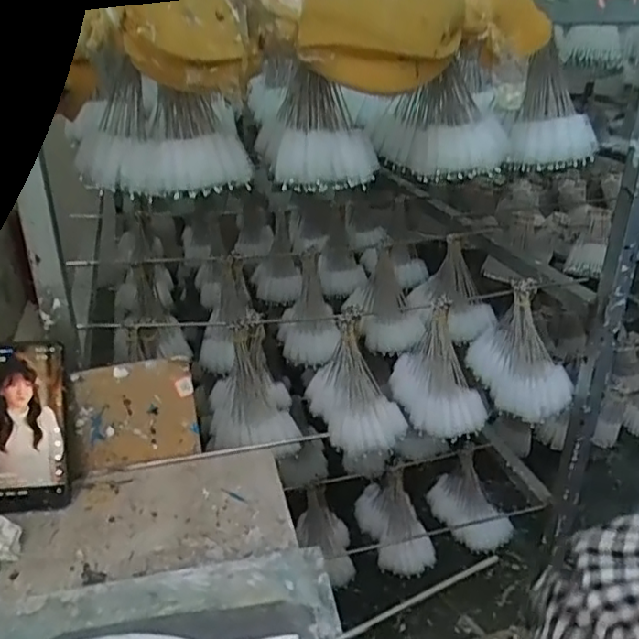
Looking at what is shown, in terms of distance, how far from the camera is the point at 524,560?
137.0cm

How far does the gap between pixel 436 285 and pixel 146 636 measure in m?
0.889

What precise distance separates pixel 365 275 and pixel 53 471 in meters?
0.859

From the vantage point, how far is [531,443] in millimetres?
1284

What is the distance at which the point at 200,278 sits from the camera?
124.4 centimetres

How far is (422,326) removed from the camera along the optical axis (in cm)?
110.0

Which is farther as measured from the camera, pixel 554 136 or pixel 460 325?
pixel 460 325

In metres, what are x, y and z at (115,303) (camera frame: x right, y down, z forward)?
(-0.399, -0.032, 1.211)

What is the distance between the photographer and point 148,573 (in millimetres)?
525

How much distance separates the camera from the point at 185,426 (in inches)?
25.44

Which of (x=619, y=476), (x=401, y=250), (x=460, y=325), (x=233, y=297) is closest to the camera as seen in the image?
(x=233, y=297)

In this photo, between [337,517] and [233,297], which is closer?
[233,297]

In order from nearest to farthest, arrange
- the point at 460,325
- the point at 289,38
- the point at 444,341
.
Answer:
the point at 289,38, the point at 444,341, the point at 460,325

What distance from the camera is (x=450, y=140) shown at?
2.344 feet

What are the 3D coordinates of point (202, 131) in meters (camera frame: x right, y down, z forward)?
(-0.120, -0.193, 0.631)

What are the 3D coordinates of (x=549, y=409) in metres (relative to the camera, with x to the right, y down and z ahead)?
(0.342, 0.134, 0.919)

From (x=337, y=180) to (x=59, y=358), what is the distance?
334 mm

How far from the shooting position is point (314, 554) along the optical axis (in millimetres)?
539

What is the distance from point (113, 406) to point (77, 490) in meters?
0.088

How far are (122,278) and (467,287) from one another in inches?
26.24

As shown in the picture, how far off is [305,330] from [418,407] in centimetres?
25.2

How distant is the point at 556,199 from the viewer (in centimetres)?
141.8

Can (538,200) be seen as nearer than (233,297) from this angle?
No
